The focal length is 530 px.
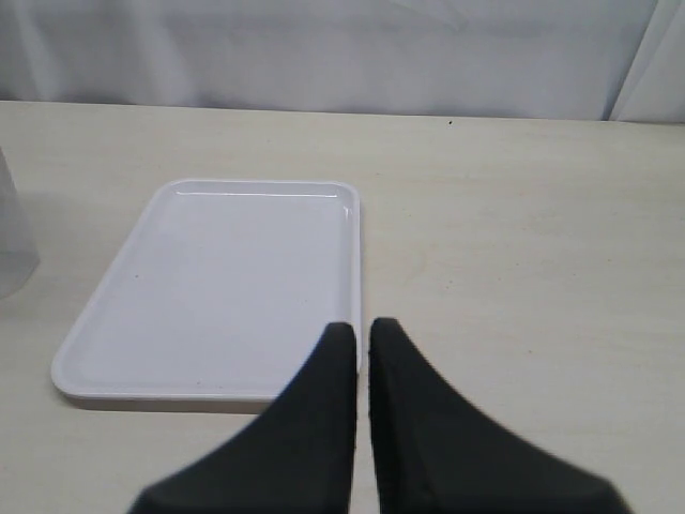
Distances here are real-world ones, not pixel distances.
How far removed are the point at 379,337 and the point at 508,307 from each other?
335 mm

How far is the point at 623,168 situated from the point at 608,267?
8.20 inches

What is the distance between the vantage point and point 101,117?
0.694 meters

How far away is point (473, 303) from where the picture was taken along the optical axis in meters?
0.415

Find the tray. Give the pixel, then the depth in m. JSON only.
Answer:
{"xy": [214, 278], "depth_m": 0.429}

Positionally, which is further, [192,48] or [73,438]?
[192,48]

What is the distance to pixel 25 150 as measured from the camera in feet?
1.996

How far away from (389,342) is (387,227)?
1.311 feet

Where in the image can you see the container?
[14, 245]

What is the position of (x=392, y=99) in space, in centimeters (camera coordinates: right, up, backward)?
(6.9, 18.4, -72.4)

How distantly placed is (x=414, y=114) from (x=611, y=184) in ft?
0.891

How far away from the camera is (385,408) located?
0.285ft

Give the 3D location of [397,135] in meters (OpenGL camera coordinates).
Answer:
(0.072, 0.126, -0.676)

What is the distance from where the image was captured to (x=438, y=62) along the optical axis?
69.0 centimetres

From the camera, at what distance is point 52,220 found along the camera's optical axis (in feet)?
1.623

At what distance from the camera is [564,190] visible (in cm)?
56.8

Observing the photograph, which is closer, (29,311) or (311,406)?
(311,406)

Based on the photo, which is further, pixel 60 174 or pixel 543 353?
pixel 60 174

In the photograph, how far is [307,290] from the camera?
0.420 metres
